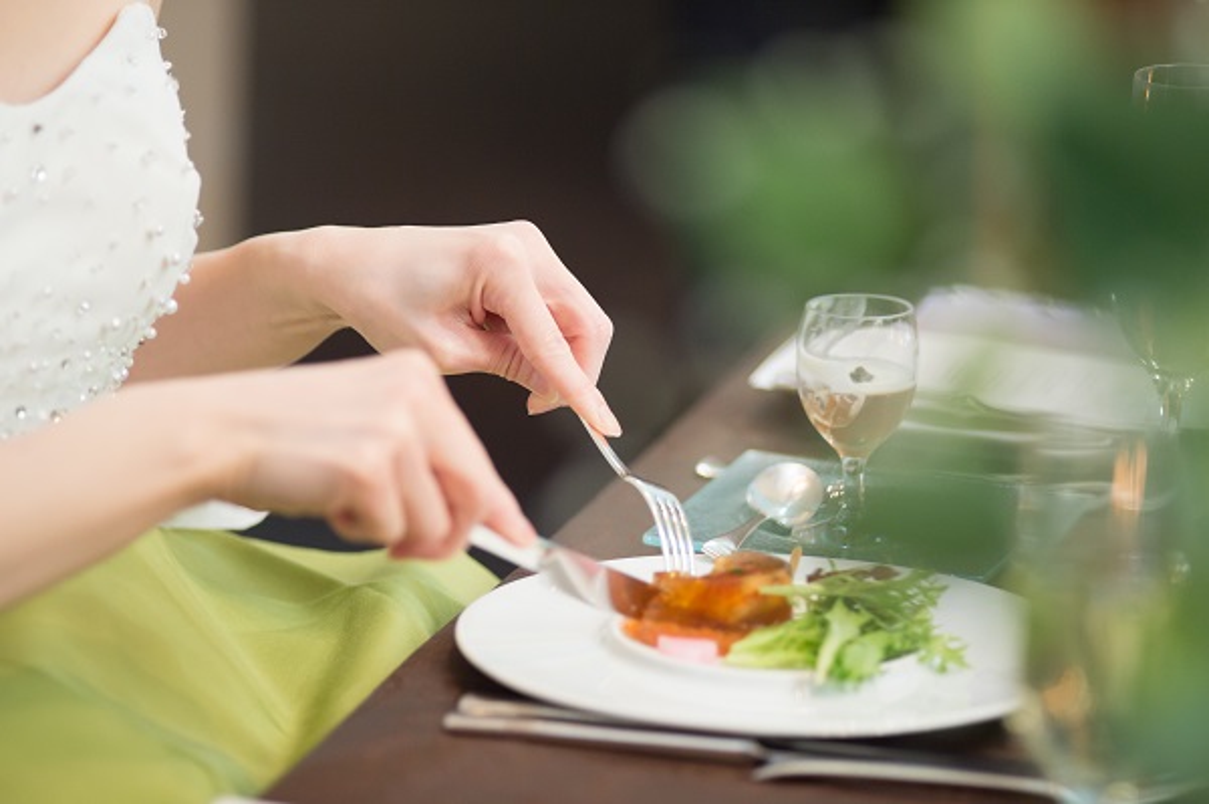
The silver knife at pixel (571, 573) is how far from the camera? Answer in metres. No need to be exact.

1.19 m.

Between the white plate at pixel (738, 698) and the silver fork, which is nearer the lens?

The white plate.

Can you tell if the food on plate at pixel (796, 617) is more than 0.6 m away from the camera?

Yes.

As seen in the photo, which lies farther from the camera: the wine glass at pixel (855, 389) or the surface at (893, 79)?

The wine glass at pixel (855, 389).

